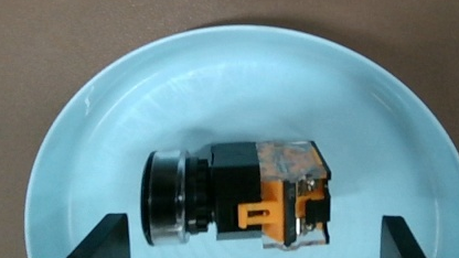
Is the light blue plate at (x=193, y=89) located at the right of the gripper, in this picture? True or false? False
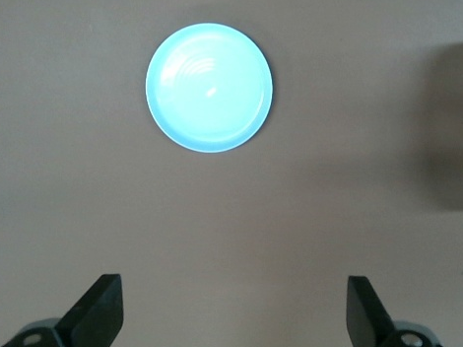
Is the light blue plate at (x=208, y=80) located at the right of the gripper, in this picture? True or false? False
